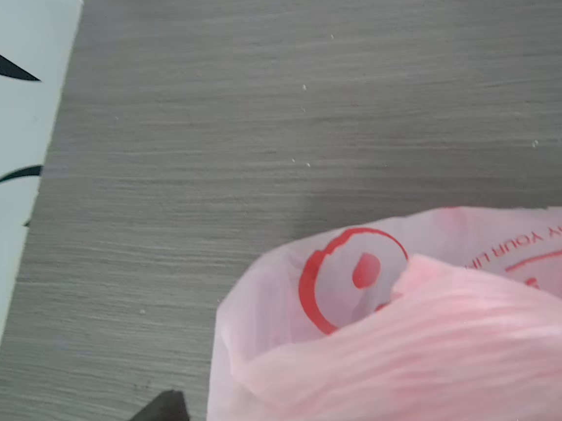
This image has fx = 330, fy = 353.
Need the farther of the point at (429, 84) and the point at (7, 356) from the camera. the point at (7, 356)
Estimate how far from the lens the point at (142, 389) is. about 28.5 cm
Depth of the point at (59, 247) from the viewer? about 35.0 cm
Is the point at (410, 68) less than 16 cm from the camera? no
In terms of distance from the camera, does the point at (90, 175) exceed the point at (169, 277)? yes
Measure how far the point at (169, 277) and the point at (59, 247) are from each other. about 12.2 cm
I'm wondering how far the point at (7, 356) is from the point at (429, 84). about 44.2 cm
